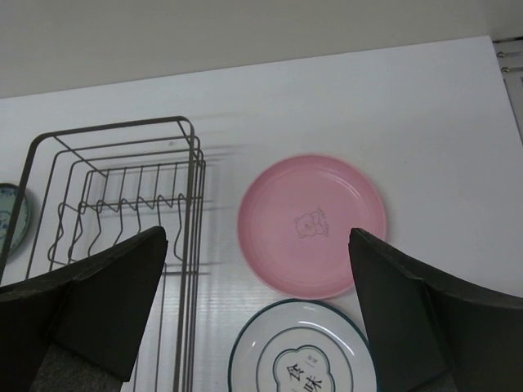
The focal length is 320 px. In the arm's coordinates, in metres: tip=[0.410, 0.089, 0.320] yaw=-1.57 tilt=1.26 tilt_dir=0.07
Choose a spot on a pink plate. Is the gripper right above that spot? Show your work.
Pink plate: at (300, 210)
Spot straight below the gripper: (312, 290)
Gap right in the image ≈ -0.013 m
Gap up in the image ≈ 0.112 m
Image right, in the arm's axes = (cos(yaw), sin(yaw)) = (cos(-1.57), sin(-1.57)) = (0.001, -1.000)
Image up, in the arm's axes = (-sin(yaw), cos(yaw)) = (1.000, 0.001)
Move = gap right · image right + gap up · image up = -0.013 · (0.001, -1.000) + 0.112 · (1.000, 0.001) = (0.112, 0.013) m
Goal = tip + move = (0.410, 0.089) + (0.112, 0.013) = (0.522, 0.102) m
Distance to move = √(0.112² + 0.013²) = 0.113 m
Lined up (within 0.02 m)? 0.113 ≥ 0.02, so no
